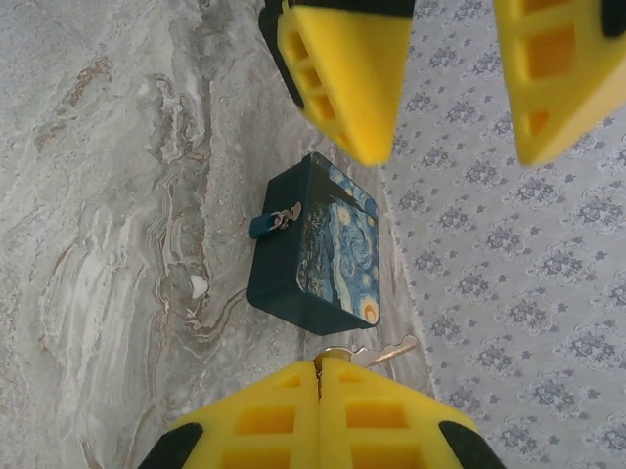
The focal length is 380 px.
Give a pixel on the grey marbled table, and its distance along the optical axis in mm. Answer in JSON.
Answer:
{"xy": [98, 244], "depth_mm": 296}

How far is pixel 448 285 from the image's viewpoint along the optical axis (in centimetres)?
64.6

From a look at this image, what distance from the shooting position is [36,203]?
0.892 ft

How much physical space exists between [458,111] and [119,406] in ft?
2.13

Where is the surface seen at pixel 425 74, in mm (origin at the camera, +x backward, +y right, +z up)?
(-710, 209, 300)

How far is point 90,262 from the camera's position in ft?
0.94

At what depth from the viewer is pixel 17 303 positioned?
0.804 feet

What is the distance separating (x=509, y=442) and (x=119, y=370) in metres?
0.56

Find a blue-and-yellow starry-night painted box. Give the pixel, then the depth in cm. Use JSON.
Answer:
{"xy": [327, 258], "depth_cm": 38.5}

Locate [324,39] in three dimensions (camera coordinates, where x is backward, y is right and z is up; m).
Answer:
(-0.126, 0.003, 0.065)

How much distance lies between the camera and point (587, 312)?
0.52m

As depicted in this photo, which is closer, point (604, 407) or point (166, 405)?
point (166, 405)

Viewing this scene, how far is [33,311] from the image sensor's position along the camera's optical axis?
25.0 centimetres

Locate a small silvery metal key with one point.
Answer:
(377, 353)

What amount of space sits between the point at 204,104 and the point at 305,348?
11.77 inches

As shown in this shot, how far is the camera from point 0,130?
10.61 inches

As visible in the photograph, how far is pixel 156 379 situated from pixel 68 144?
200mm

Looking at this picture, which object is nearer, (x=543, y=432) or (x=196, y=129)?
(x=196, y=129)

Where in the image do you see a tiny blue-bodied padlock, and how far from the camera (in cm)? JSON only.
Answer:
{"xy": [262, 226], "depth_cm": 41.0}

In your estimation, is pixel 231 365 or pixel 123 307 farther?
pixel 231 365

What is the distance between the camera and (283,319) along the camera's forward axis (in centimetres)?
41.6
